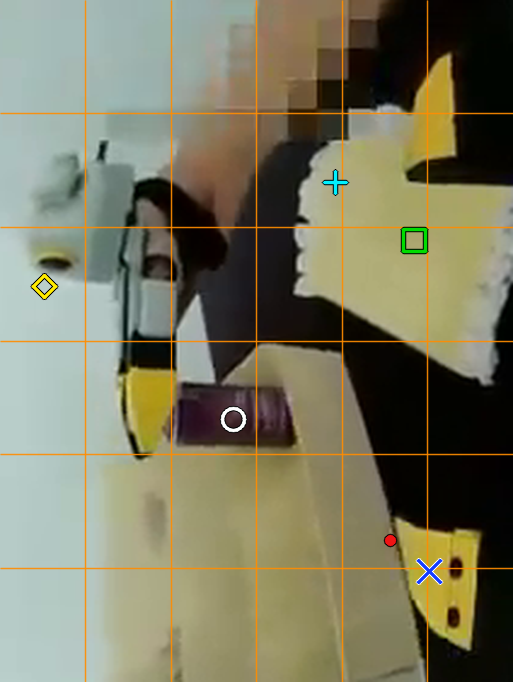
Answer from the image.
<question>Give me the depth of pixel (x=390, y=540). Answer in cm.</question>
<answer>Pixel (x=390, y=540) sits about 27.6 cm away.</answer>
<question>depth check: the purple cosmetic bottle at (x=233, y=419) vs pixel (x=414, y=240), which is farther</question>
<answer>The purple cosmetic bottle at (x=233, y=419) is farther.</answer>
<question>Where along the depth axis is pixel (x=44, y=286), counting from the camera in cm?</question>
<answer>That's 60.6 cm.</answer>
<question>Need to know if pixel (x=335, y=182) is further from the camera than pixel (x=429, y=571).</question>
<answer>yes</answer>
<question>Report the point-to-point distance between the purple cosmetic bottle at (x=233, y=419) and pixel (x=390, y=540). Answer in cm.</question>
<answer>About 12.2 cm apart.</answer>
